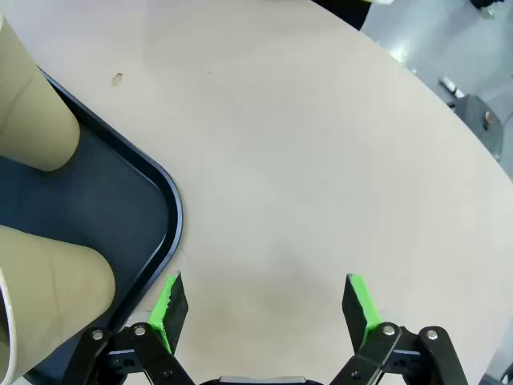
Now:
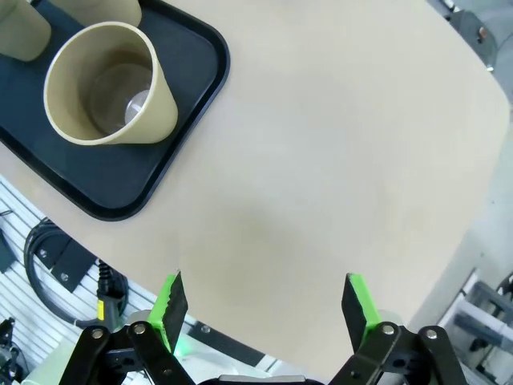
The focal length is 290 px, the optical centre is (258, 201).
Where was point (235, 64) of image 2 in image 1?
[192, 222]
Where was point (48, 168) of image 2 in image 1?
out of view
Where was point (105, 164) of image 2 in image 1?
hidden
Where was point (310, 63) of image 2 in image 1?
[297, 220]
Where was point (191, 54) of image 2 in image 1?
[134, 203]
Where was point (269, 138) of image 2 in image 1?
[235, 326]
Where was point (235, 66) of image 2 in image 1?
[192, 226]
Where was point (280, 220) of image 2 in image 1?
out of view
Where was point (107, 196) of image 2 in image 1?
[42, 362]
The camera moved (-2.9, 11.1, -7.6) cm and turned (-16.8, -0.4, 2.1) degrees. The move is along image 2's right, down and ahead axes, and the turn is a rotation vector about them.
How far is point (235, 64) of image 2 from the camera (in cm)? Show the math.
In image 1: (192, 222)
Lens distortion: too large to triangulate
Depth ≈ 31.8 cm
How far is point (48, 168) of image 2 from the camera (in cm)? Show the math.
In image 1: out of view, so can't triangulate
Depth ≈ 29.9 cm
